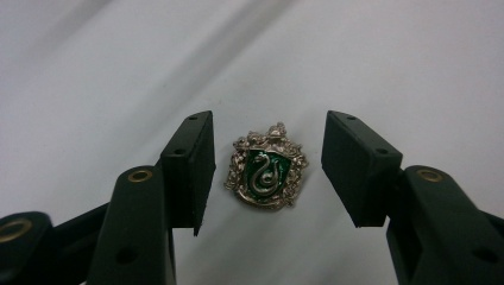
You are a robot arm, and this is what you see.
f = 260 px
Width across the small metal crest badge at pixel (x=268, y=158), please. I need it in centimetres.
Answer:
roughly 3.2cm
